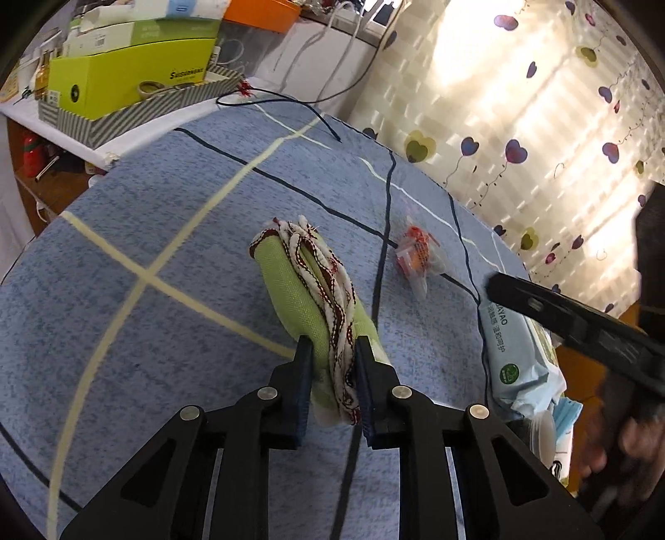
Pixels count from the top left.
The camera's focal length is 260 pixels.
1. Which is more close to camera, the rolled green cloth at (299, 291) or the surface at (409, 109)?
The rolled green cloth at (299, 291), I think.
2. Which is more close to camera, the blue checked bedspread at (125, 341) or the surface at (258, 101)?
The blue checked bedspread at (125, 341), I think.
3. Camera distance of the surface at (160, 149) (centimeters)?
18.8 cm or so.
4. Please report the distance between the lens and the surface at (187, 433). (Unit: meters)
About 0.054 m.
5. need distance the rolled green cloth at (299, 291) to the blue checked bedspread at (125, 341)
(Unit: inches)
Roughly 4.2 in in a straight line.
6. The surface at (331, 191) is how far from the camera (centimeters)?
27.8 cm from the camera.
